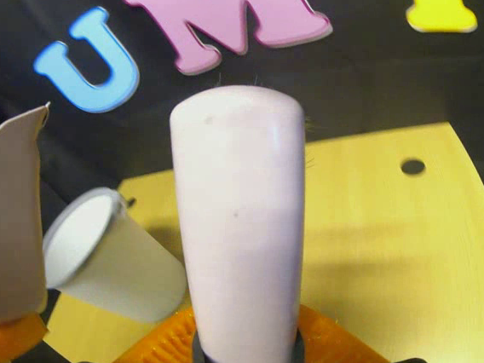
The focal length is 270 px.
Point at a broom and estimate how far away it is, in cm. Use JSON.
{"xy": [239, 222], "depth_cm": 7.5}
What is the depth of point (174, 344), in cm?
9.4
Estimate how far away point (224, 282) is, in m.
0.08
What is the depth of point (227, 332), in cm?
8.5
